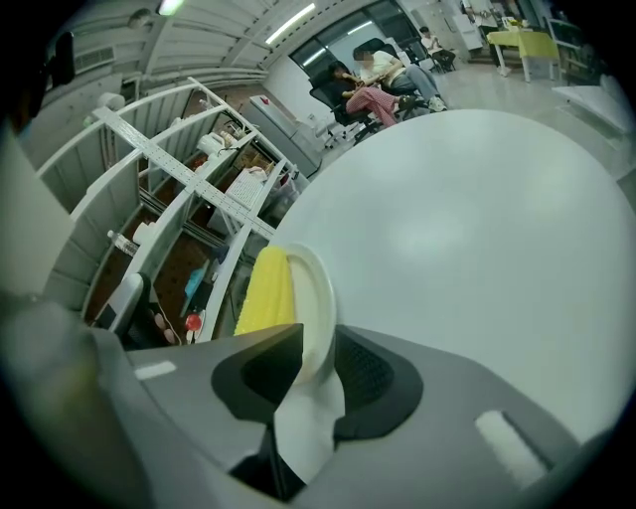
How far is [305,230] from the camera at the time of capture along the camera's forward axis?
0.224 metres

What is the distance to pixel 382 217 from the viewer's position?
0.142 metres

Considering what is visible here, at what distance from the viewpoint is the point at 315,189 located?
0.903ft

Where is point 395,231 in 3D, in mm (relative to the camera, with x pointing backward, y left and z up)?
(-125, -67, 19)

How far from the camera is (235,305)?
1091 millimetres

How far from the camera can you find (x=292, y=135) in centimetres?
184.2

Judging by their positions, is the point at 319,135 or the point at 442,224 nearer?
the point at 442,224

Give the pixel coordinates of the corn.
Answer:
(266, 293)

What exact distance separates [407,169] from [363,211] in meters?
0.074

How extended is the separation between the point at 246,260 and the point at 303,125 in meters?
2.422

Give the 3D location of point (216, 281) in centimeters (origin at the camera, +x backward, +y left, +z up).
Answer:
(-72.5, 57.2, -16.2)

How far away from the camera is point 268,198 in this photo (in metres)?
1.265

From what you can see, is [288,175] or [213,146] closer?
[213,146]

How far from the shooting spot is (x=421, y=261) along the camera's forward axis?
0.098m

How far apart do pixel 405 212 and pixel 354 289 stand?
8.5 cm

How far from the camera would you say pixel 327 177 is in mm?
267

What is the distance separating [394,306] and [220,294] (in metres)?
0.812

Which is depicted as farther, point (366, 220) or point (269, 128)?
point (269, 128)
